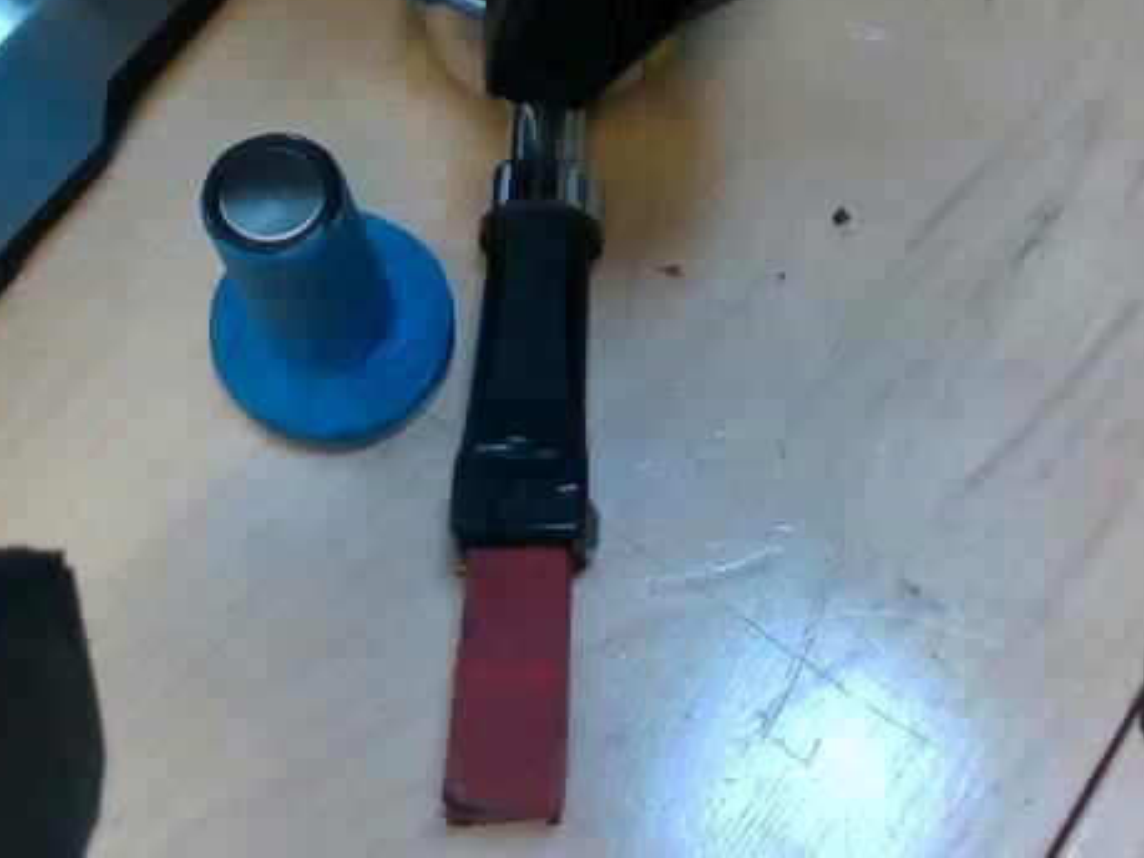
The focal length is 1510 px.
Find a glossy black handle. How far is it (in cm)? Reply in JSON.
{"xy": [519, 495], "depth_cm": 28.1}
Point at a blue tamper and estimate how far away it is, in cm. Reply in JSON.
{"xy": [330, 308], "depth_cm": 27.7}
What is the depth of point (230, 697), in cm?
29.4
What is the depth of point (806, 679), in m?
0.293
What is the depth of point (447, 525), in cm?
28.4
